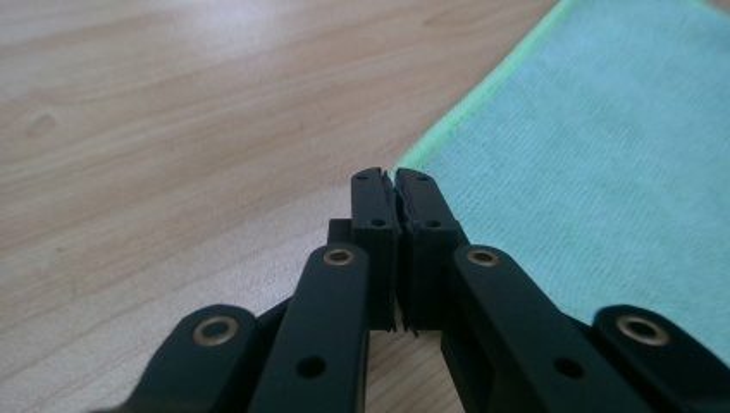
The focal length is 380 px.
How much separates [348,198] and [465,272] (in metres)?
0.06

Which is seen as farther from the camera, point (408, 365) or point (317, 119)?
point (317, 119)

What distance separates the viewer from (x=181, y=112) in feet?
0.43

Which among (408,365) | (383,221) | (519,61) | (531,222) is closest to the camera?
(383,221)

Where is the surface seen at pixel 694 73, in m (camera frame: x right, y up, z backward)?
(0.170, 0.069, -0.192)

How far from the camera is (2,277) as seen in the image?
0.10m

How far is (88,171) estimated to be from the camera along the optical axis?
0.381 feet

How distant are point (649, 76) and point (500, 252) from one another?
6.79 inches

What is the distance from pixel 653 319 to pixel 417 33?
0.15 metres

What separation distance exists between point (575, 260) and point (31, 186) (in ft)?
0.58

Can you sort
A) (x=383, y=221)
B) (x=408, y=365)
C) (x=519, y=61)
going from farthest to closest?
(x=519, y=61) > (x=408, y=365) > (x=383, y=221)

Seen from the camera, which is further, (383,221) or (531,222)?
(531,222)

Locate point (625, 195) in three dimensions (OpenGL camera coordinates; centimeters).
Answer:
(10.4, 0.5, -14.9)

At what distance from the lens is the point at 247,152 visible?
0.13 m

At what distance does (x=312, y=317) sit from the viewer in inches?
2.38

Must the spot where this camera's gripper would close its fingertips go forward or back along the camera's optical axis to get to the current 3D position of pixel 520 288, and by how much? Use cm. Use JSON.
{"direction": "back", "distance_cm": 4.1}

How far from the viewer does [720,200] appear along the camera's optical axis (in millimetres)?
156

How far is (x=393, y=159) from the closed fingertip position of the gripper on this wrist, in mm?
33

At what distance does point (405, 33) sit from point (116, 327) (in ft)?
0.51

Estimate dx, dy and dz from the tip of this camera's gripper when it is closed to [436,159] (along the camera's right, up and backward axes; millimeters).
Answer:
(22, 13, -33)

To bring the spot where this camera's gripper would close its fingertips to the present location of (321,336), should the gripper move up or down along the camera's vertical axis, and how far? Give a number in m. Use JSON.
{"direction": "down", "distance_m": 0.024}

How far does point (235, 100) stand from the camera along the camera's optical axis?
0.14m

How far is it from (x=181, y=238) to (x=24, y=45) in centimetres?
9.5

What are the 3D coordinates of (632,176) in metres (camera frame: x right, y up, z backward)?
(0.111, 0.013, -0.154)

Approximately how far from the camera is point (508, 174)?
14.3 cm

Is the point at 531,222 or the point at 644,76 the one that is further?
the point at 644,76

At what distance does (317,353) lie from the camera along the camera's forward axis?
0.05 m
